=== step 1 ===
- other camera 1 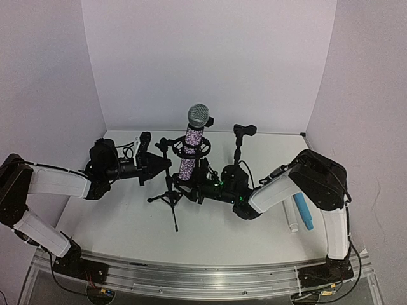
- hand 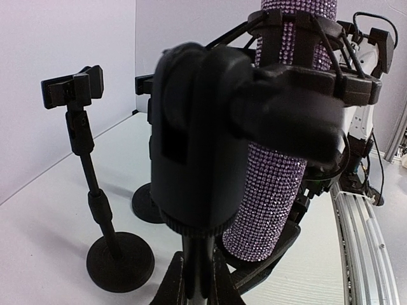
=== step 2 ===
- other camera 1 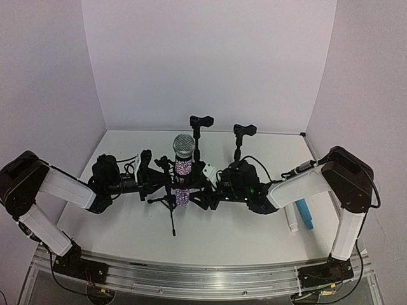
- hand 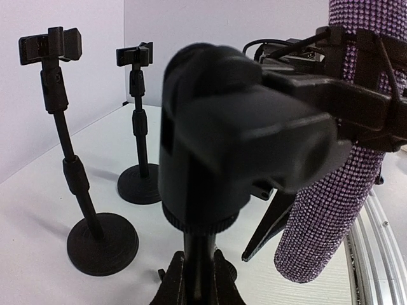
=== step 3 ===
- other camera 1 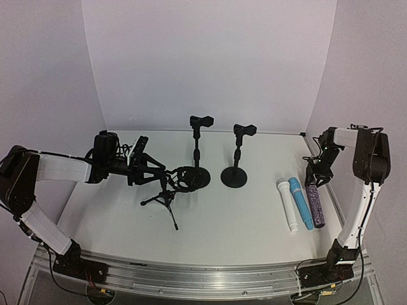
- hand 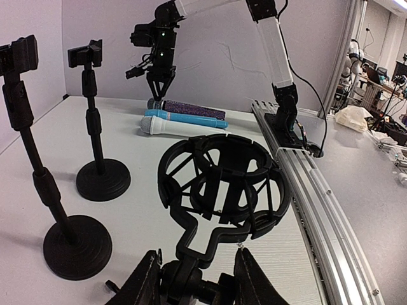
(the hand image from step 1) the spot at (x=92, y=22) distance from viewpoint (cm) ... 53
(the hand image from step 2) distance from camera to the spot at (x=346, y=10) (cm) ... 7
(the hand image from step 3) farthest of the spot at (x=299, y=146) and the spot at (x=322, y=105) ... spot at (x=322, y=105)
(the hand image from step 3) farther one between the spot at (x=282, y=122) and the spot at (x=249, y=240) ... spot at (x=282, y=122)
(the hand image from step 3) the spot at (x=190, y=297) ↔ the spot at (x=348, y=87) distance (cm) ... 302
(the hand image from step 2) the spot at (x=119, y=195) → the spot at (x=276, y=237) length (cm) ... 28
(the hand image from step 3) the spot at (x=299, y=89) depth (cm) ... 77
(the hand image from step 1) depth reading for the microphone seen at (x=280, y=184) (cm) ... 12
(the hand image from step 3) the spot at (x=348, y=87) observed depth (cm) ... 224
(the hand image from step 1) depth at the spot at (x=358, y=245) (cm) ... 31
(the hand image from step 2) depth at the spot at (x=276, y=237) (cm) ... 30
